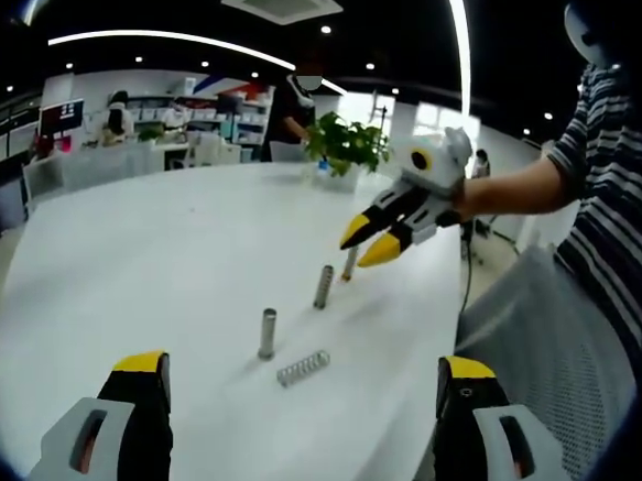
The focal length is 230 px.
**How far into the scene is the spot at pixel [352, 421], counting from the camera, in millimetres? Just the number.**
152

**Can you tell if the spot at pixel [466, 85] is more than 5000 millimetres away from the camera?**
Nope

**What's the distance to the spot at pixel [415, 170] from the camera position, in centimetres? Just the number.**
25.4

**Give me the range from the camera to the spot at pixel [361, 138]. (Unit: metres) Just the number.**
0.866

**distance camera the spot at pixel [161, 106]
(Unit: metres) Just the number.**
3.098

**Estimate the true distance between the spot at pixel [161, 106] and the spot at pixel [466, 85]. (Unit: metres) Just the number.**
5.479

